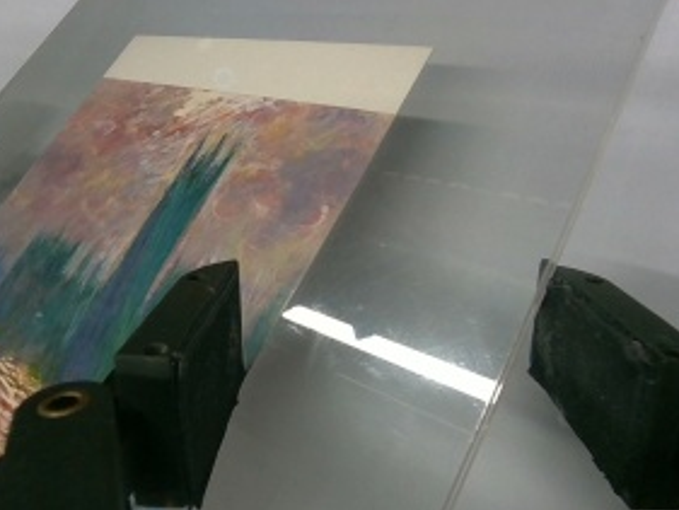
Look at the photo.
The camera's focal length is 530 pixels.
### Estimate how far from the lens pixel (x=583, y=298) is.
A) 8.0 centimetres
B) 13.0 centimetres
A)

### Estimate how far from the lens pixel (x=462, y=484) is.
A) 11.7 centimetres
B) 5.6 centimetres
A)

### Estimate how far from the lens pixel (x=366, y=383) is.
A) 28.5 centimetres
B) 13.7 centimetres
B)

